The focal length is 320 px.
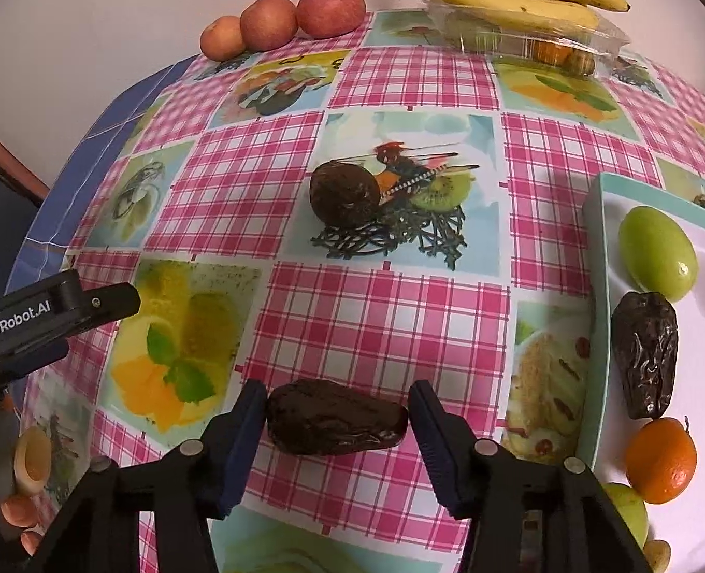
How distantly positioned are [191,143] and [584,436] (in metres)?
0.343

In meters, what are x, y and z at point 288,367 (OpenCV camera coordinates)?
(-0.030, 0.039, 0.146)

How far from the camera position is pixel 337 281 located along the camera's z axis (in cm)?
15.8

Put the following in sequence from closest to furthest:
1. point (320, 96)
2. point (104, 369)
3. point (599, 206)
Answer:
1. point (599, 206)
2. point (104, 369)
3. point (320, 96)

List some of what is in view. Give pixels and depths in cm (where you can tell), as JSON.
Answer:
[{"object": "wrinkled date", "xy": [646, 354]}, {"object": "white tray", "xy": [595, 312], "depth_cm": 11.0}, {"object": "green fruit", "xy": [654, 253]}, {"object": "dark date", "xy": [336, 424], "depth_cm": 10.3}, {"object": "small orange fruit", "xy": [660, 459]}, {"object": "clear box", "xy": [543, 39]}]

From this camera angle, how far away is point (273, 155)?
8.14 inches

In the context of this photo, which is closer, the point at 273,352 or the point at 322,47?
the point at 273,352

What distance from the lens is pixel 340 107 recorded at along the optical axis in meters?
0.207

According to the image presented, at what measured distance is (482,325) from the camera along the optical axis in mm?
134

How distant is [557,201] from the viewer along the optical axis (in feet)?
0.481

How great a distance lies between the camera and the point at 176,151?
247 mm

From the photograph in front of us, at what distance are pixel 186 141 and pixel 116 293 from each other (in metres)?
0.190

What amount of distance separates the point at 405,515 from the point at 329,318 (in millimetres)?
98

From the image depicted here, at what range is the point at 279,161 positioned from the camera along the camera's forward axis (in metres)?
0.203

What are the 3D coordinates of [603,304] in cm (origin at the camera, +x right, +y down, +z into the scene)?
(10.3, 0.6, 10.0)

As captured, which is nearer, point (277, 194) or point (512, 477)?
point (512, 477)

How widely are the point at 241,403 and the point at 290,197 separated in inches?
5.19

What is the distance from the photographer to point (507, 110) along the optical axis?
0.172 m
